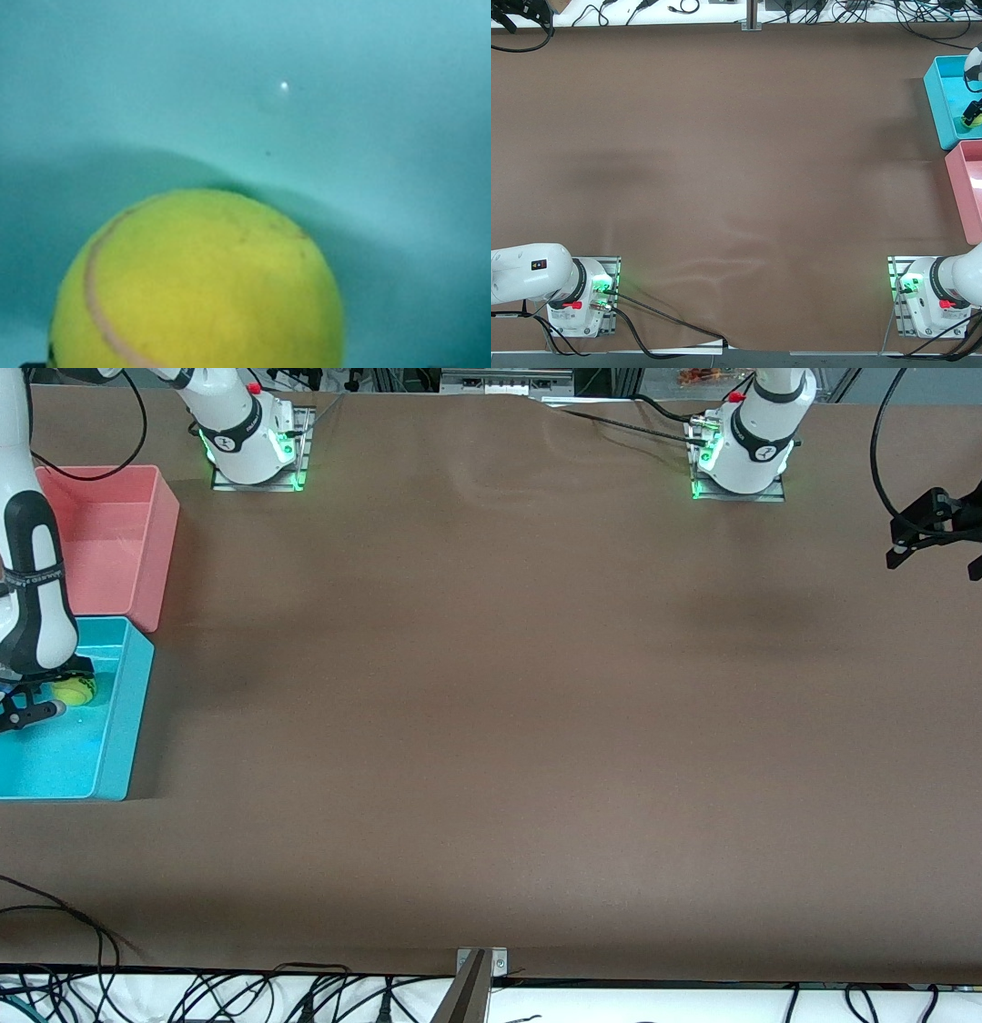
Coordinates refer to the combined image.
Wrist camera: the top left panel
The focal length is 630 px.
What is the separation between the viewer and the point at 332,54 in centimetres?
15.1

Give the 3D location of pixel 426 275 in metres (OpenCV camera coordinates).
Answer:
(0.051, 0.026, 0.177)

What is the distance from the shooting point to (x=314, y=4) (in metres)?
0.15

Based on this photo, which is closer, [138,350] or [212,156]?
[138,350]

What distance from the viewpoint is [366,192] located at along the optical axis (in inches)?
6.57

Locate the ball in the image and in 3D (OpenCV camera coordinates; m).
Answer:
[198, 339], at (-0.009, 0.030, 0.123)

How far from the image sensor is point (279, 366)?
0.13 meters

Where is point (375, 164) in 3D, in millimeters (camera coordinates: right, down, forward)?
(34, -5, 163)

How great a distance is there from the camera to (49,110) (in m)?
0.16

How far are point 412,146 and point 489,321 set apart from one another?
62 mm

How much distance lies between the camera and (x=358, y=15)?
14.7 centimetres

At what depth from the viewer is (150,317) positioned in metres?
0.12

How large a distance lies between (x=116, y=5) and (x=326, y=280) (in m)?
0.08

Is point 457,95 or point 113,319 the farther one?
point 457,95

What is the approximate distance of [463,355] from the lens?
0.19 m

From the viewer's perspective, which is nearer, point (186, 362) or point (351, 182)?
point (186, 362)
